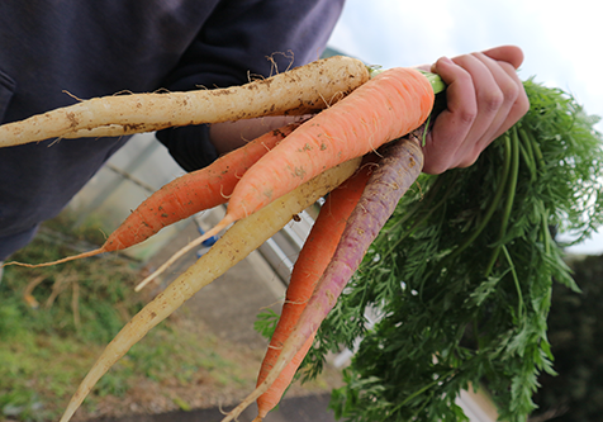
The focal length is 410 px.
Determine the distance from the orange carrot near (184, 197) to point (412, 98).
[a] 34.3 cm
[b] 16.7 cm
[b] 16.7 cm

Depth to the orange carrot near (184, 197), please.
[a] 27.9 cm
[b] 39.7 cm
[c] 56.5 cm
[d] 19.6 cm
[a] 27.9 cm

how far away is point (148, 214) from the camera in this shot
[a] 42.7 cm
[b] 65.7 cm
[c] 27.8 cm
[c] 27.8 cm

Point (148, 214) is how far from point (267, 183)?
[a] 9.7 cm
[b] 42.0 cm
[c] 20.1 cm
[a] 9.7 cm

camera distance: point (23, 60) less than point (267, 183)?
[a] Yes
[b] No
[b] No

